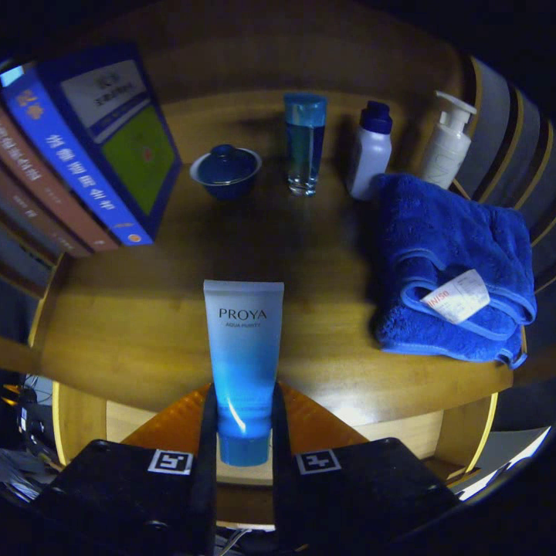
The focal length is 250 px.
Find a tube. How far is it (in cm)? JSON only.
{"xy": [243, 303], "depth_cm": 10.5}
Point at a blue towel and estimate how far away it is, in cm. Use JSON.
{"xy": [449, 236], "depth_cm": 13.8}
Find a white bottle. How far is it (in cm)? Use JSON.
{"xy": [442, 172], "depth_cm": 18.2}
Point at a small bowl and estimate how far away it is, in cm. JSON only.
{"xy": [226, 191], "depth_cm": 24.4}
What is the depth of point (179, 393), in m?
0.186
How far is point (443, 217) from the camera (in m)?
0.142
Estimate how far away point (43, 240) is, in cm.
21.4
